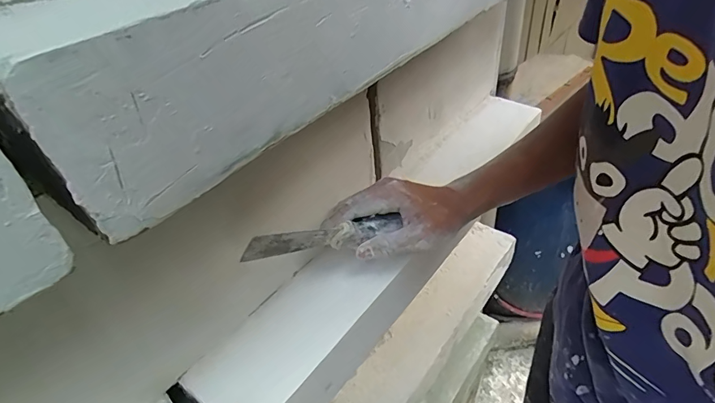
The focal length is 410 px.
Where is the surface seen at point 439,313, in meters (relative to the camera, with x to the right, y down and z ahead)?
(0.142, 0.193, 0.709)

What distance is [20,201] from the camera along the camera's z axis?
0.140 meters

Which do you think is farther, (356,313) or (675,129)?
(356,313)

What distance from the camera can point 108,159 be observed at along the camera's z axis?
0.157 m

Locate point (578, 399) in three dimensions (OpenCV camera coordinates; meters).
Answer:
(0.230, 0.206, 0.425)

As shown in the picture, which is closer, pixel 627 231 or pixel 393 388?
pixel 627 231

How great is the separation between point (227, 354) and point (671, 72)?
38.2cm

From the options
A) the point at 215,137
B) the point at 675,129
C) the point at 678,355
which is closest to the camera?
the point at 215,137

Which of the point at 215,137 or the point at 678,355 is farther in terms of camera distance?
the point at 678,355

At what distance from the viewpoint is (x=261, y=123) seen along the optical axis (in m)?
0.211

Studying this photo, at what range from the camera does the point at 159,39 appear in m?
0.157

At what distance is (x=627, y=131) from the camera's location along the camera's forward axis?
0.278 meters

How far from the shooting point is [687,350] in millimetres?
272

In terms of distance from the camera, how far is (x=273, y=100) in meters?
0.213

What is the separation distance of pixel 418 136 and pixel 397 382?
1.204 ft

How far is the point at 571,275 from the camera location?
0.502 meters

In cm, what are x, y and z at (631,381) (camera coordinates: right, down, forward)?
(21.2, 13.9, 31.7)

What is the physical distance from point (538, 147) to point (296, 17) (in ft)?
1.075

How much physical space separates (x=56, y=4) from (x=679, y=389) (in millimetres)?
441

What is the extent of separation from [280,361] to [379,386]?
0.311 m

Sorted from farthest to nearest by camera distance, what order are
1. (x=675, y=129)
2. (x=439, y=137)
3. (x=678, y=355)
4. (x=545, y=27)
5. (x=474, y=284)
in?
(x=545, y=27)
(x=474, y=284)
(x=439, y=137)
(x=678, y=355)
(x=675, y=129)

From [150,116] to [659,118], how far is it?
0.958 ft

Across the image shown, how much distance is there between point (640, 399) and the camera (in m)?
0.313
